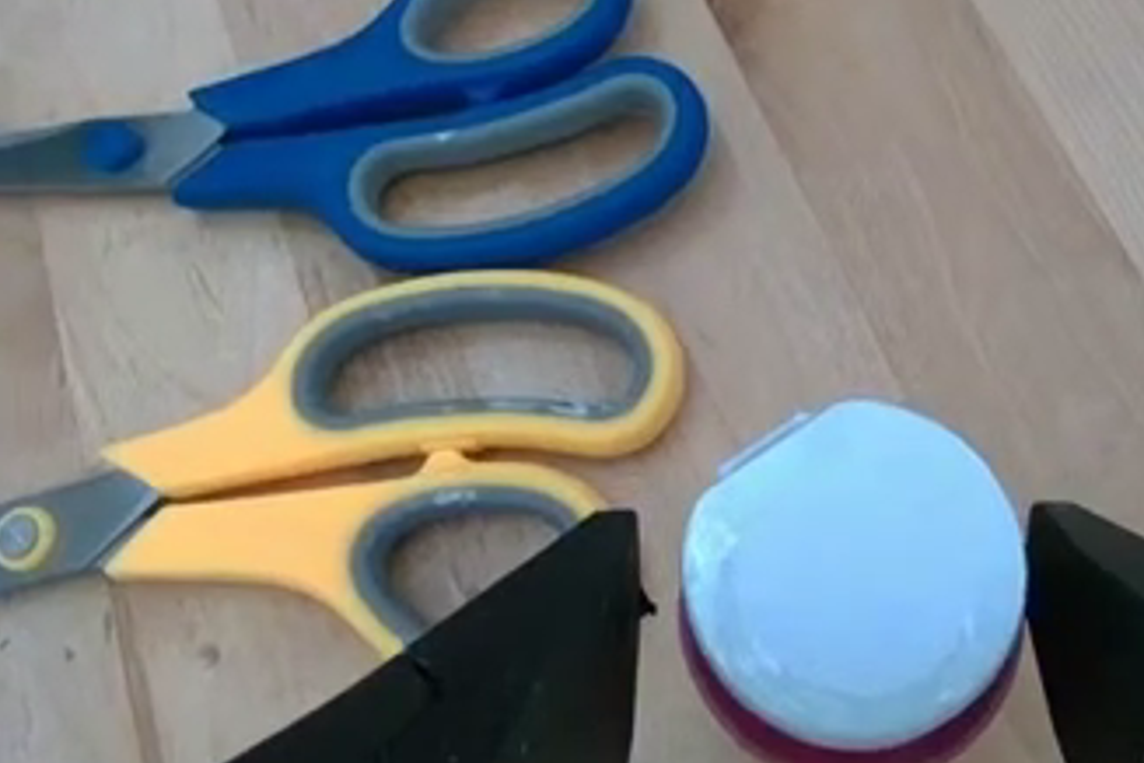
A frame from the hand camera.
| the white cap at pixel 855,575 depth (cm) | 8 |
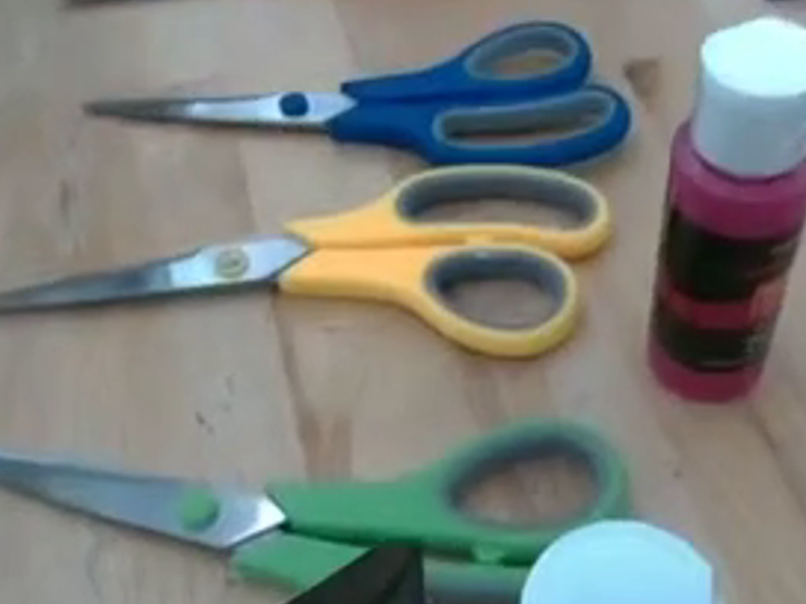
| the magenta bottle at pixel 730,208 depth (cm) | 21 |
